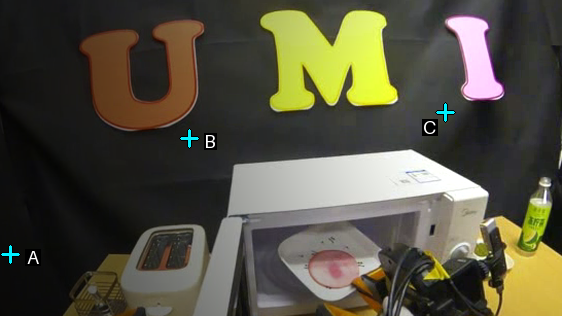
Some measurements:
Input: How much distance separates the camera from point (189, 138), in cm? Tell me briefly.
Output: Judging by eye, point (189, 138) is 75.9 centimetres from the camera.
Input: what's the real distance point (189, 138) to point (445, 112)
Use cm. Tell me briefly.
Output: Point (189, 138) and point (445, 112) sit about 69.1 centimetres from each other.
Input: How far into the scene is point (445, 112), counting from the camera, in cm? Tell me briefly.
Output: The depth of point (445, 112) is 84.0 centimetres.
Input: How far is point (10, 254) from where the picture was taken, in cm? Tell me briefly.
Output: The depth at point (10, 254) is 61.5 centimetres.
